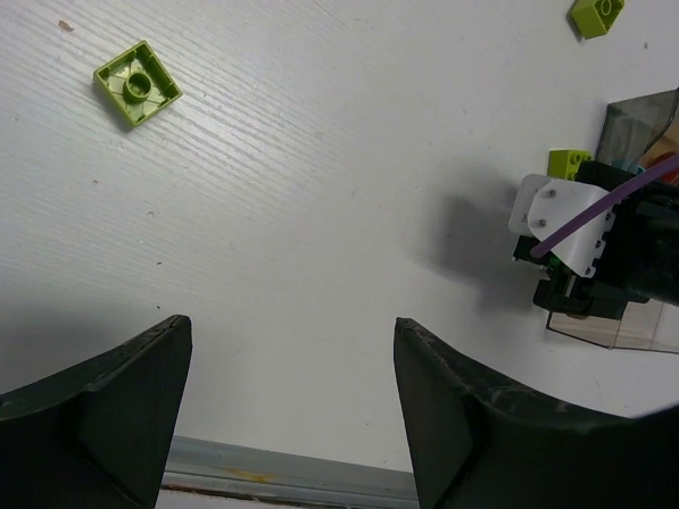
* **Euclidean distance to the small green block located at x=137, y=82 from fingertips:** 17.3 centimetres
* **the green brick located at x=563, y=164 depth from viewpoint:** 40.3 centimetres
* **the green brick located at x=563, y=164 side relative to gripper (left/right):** right
